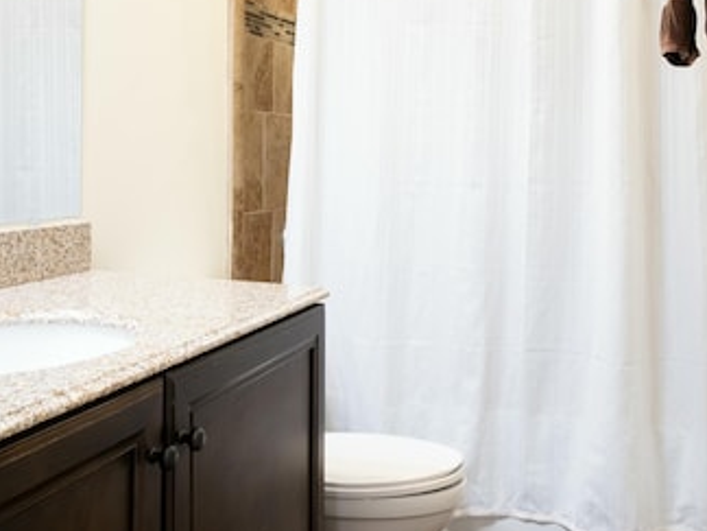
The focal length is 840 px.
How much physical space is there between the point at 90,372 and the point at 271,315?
0.45 meters

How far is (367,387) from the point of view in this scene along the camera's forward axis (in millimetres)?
2420

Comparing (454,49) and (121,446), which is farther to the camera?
(454,49)

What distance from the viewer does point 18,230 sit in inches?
67.0

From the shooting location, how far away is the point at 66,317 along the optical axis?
143 cm

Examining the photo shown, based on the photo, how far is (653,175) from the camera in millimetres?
2151

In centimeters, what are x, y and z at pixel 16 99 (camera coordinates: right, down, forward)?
(-68, -34, 177)

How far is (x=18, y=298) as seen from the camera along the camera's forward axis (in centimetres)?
158

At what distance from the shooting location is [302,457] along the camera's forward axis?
1.65 m

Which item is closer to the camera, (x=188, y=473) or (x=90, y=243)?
(x=188, y=473)

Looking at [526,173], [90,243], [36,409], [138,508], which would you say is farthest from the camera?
[526,173]

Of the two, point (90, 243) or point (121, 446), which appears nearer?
point (121, 446)

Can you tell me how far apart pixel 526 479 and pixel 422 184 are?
2.85 feet

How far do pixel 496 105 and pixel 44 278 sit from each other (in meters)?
1.23

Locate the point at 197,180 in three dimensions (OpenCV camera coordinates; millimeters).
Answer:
(-418, -230, 2311)

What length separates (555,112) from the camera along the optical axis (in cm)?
222

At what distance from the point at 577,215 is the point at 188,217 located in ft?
3.40

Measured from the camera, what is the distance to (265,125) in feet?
8.62

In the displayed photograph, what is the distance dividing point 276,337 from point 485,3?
124 cm

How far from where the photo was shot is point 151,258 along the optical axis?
6.98 ft

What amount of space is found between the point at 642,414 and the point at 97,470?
1.56 metres

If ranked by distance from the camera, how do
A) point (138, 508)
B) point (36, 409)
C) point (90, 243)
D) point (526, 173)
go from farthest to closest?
point (526, 173) → point (90, 243) → point (138, 508) → point (36, 409)

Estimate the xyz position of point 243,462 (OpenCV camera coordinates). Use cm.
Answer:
(-18, 32, 140)
